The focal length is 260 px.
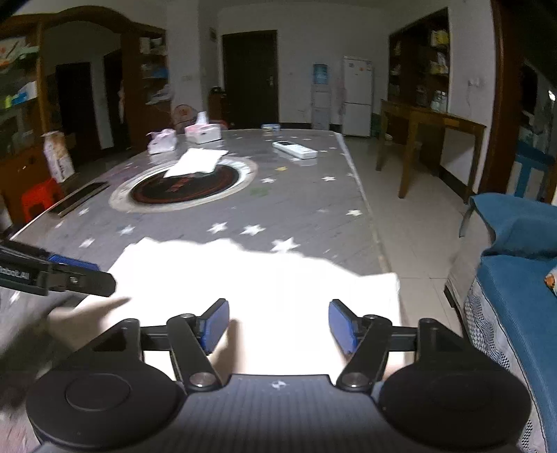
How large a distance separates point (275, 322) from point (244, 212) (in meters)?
0.220

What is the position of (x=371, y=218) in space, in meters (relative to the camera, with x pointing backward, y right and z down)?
(-0.351, 0.133, -0.033)

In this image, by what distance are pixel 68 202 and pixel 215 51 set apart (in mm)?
4729

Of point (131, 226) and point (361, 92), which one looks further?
point (361, 92)

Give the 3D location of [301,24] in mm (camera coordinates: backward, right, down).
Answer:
(-3404, 422, -3855)

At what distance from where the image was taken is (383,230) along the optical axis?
1623mm

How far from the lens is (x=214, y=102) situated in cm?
390.9

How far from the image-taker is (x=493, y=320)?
0.601 meters

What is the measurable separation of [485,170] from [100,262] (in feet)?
8.210

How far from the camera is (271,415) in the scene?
0.147 ft

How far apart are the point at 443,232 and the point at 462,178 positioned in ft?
3.148

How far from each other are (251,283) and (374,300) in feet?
0.324

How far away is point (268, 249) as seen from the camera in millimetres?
288

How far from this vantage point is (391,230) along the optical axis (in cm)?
162.0

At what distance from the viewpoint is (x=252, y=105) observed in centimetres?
436.3

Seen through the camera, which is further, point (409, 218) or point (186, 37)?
point (186, 37)

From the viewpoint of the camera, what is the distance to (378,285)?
0.204m

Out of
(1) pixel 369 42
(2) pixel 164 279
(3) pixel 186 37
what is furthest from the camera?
(1) pixel 369 42

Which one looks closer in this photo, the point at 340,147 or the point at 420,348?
the point at 420,348

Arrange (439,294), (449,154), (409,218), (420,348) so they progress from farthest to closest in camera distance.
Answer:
(449,154)
(409,218)
(439,294)
(420,348)

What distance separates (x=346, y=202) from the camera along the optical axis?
0.385m

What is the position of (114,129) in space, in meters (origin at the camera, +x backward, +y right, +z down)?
(-3.657, -2.961, -2.013)

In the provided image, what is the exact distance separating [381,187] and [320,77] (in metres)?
2.982
